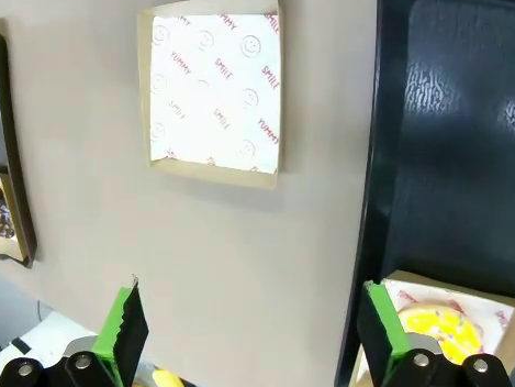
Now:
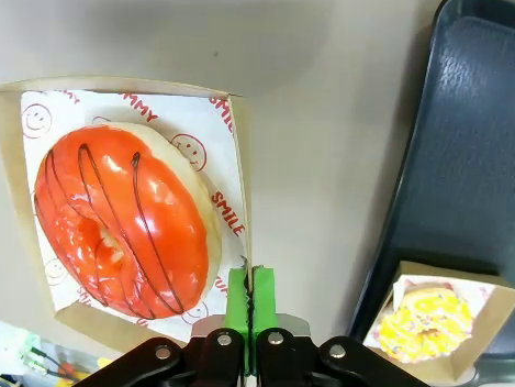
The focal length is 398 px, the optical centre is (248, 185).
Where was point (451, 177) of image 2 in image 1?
[441, 172]
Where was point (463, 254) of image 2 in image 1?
[471, 268]
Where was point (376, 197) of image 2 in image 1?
[362, 196]
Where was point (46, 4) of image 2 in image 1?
[89, 30]
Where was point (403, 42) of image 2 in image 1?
[366, 29]
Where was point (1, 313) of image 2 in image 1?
[59, 305]
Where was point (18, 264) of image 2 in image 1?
[72, 256]
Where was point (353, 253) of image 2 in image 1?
[347, 259]
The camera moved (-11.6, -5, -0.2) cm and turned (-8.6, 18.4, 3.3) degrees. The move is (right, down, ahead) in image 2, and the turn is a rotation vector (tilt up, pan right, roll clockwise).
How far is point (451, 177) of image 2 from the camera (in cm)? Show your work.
Match in image 1: (441, 172)
Lens distortion: too large to triangulate
Depth ≈ 29.3 cm
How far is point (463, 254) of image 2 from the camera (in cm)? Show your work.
Match in image 1: (471, 268)
Lens distortion: too large to triangulate
Depth ≈ 32.3 cm
